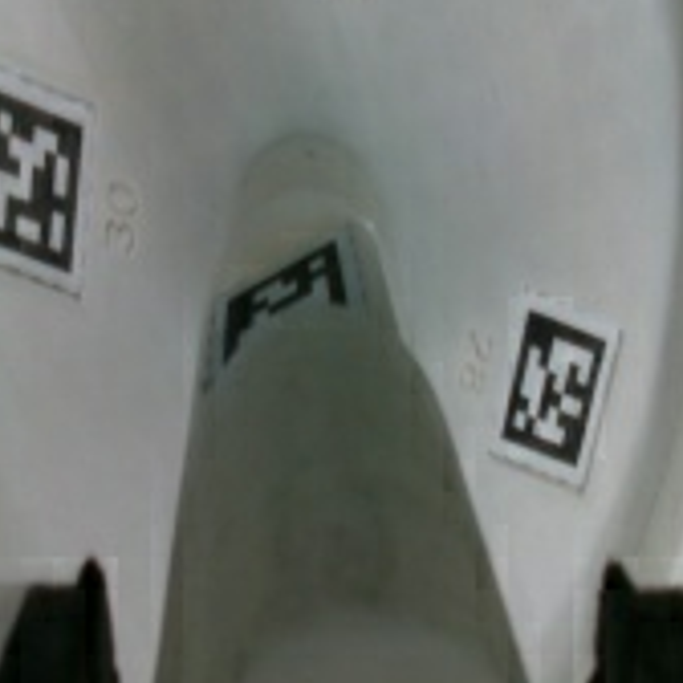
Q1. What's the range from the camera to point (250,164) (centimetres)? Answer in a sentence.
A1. Its depth is about 14.2 centimeters.

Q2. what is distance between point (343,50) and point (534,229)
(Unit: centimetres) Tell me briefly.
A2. 5.0 centimeters

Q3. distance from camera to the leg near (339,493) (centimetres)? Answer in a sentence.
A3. That's 7.2 centimeters.

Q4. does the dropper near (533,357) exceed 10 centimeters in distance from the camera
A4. I can't spot any dropper.

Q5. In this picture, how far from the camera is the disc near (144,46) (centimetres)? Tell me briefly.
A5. Around 13.5 centimeters.

